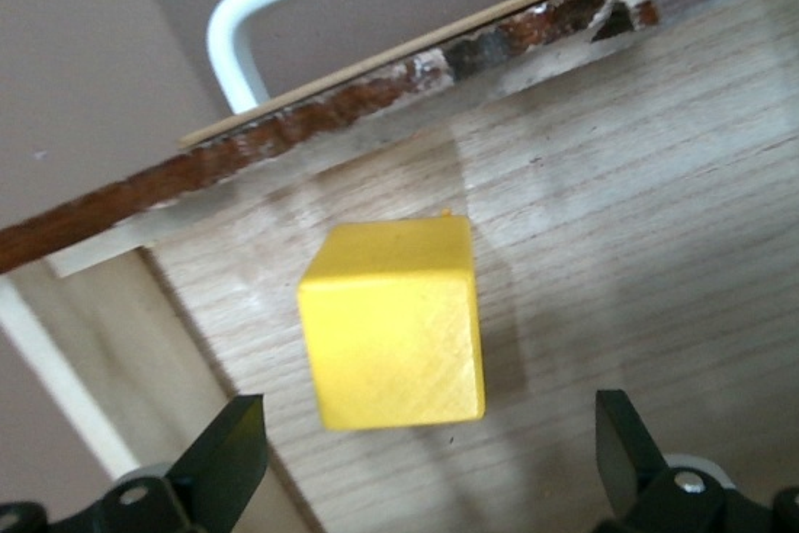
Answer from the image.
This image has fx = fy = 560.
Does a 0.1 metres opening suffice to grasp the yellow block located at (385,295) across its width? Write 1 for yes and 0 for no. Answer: 1
